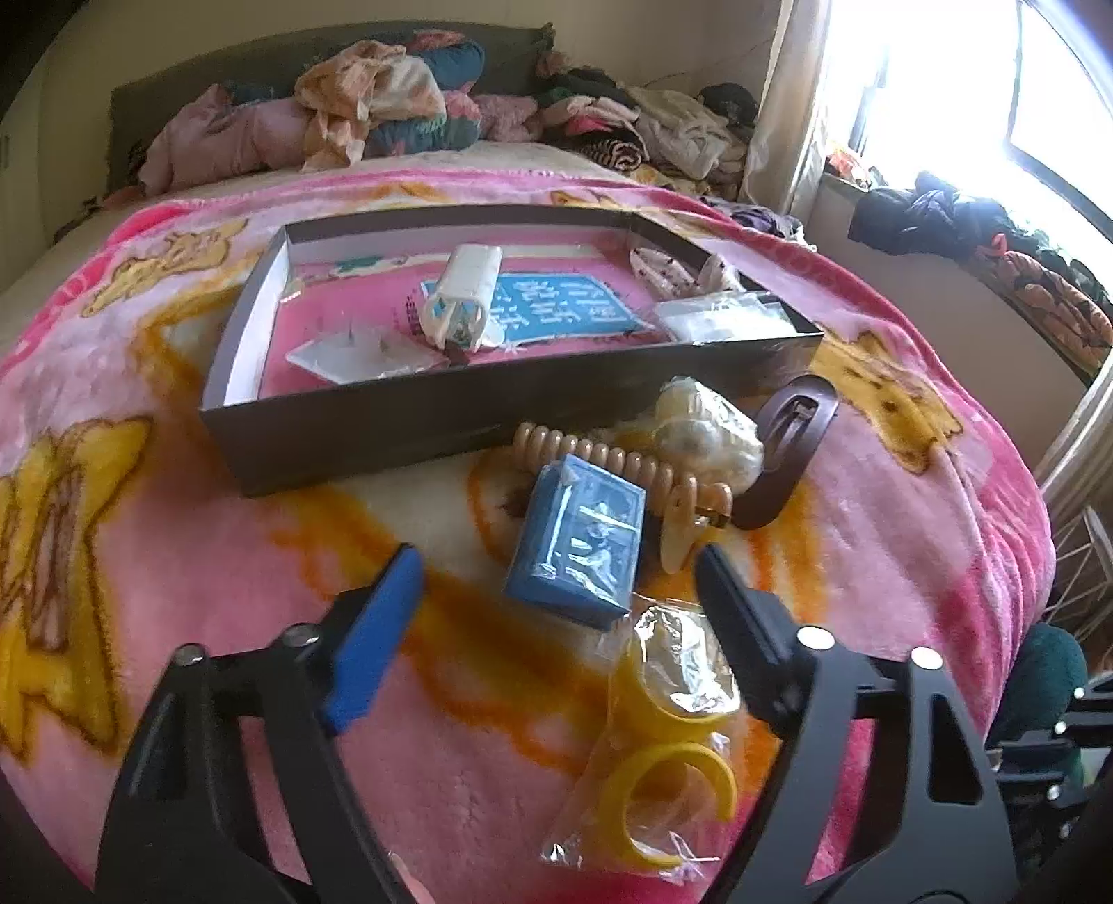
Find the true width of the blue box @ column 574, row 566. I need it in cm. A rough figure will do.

3

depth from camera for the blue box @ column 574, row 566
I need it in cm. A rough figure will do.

10

